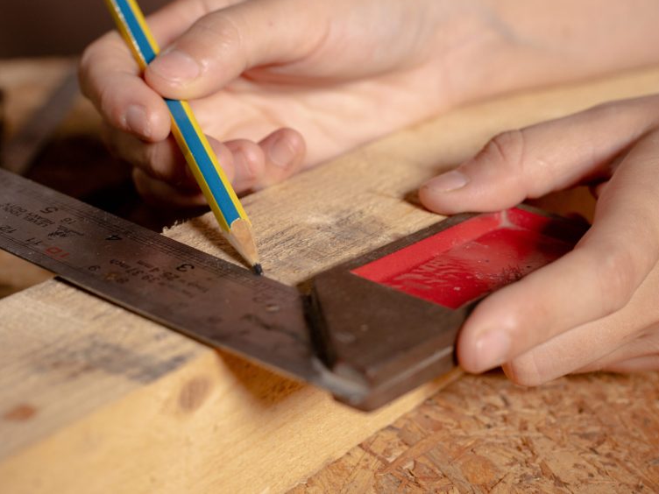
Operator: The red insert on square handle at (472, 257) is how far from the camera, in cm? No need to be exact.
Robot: 35 centimeters
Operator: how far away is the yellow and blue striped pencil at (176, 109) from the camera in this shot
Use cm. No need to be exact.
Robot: 39 centimeters
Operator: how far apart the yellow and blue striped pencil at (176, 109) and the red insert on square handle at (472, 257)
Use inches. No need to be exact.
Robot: 4 inches
